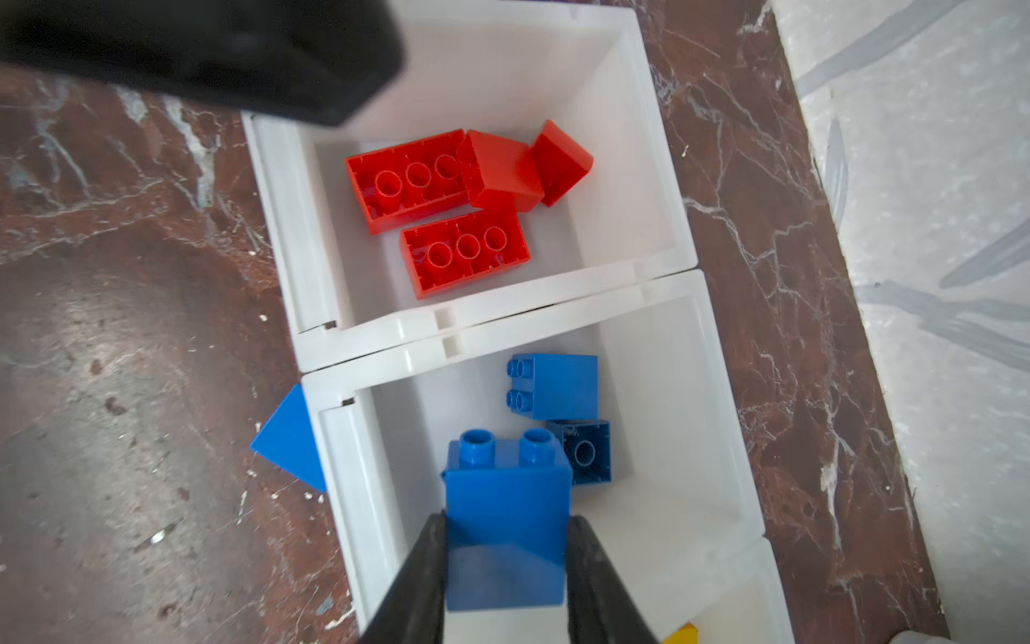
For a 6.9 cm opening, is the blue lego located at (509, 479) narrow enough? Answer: Yes.
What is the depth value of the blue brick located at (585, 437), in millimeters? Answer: Roughly 209 mm.
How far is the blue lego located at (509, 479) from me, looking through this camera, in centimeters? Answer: Roughly 8.9 cm.
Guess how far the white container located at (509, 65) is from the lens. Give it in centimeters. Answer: Roughly 17.5 cm.
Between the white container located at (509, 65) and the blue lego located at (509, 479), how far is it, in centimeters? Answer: Roughly 17.4 cm.
